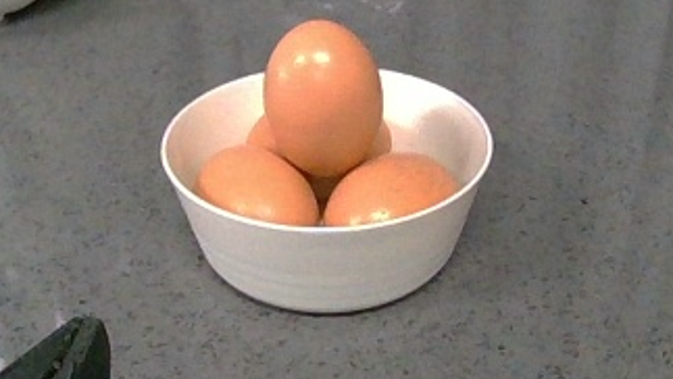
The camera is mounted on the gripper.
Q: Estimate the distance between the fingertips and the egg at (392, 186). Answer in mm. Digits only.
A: 181
